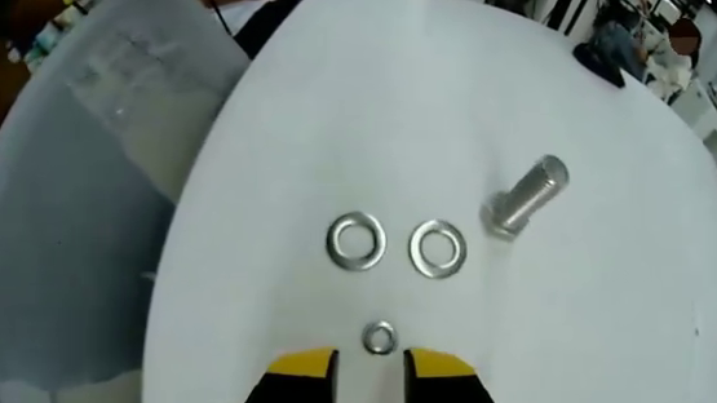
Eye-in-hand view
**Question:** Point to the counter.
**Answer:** 326,83

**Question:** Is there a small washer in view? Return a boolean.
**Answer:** True

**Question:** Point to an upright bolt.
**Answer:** 526,193

